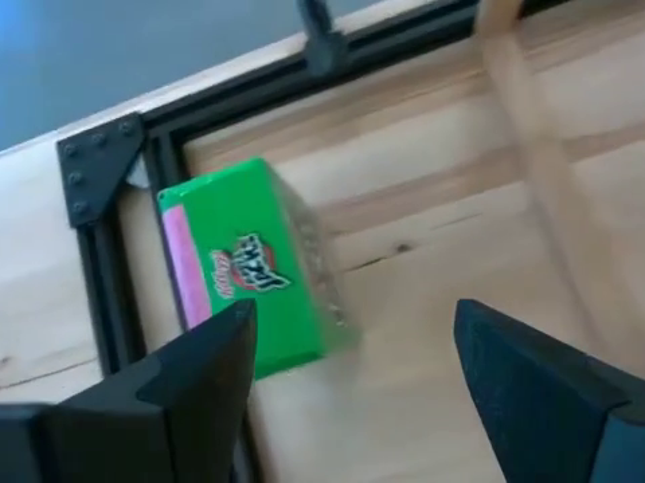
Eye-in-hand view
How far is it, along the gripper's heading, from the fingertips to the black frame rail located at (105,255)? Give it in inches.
6 in
